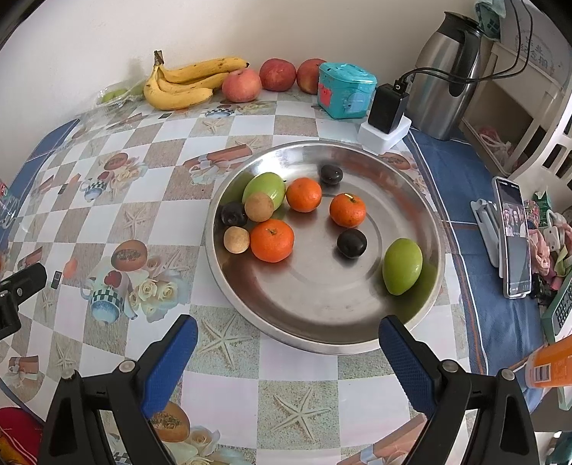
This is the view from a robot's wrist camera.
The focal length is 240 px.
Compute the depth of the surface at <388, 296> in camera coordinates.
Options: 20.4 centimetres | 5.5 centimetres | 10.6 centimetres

20.4 centimetres

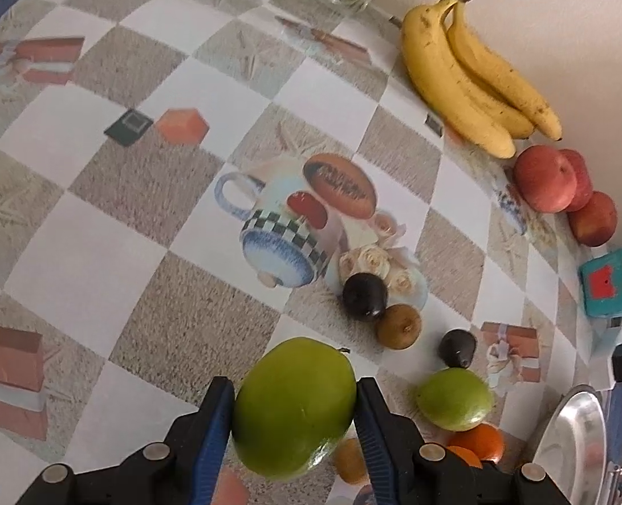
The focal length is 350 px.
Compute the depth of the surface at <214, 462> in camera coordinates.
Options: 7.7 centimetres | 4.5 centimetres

7.7 centimetres

